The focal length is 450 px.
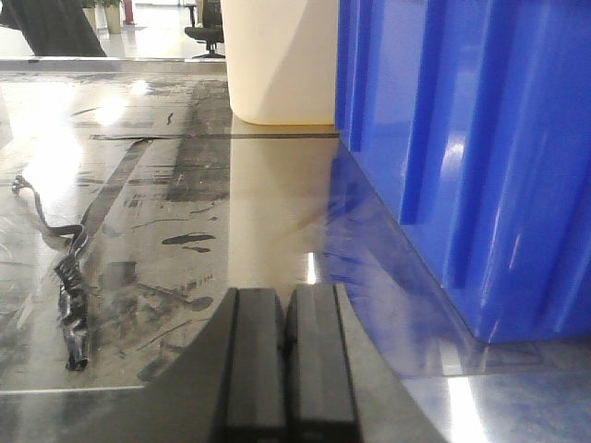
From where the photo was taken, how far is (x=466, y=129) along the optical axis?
0.198m

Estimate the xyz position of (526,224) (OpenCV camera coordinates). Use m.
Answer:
(0.097, 0.009, 0.183)

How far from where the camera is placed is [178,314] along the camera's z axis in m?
0.226

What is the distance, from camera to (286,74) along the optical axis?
1.557 feet

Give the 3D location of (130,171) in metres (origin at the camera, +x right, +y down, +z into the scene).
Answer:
(-0.130, -0.026, 0.386)

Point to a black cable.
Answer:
(68,286)

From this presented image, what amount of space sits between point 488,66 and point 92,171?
1.047 ft

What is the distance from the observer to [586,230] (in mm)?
176

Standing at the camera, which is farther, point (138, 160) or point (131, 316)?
point (138, 160)

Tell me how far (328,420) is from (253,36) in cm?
44.1

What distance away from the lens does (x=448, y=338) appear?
0.703 ft

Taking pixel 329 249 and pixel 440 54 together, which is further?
pixel 329 249

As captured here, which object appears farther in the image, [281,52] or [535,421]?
[281,52]

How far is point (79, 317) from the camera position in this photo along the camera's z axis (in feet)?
0.734

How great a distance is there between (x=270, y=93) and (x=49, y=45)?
4.860ft

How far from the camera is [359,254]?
0.276 metres

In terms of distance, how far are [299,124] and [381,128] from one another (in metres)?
0.199

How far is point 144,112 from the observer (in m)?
0.553
